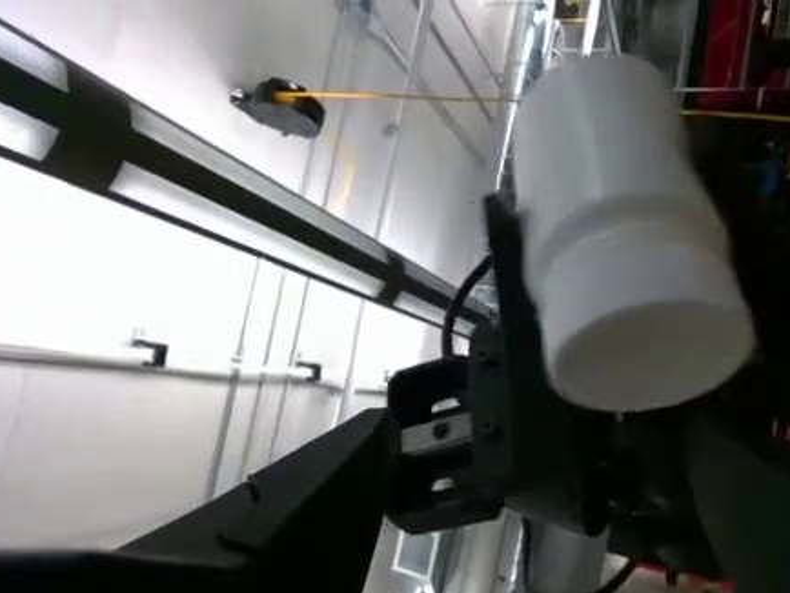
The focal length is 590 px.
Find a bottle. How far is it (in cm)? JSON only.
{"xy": [630, 228], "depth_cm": 9.6}
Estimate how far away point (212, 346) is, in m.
2.347
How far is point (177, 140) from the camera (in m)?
1.288
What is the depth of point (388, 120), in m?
3.103
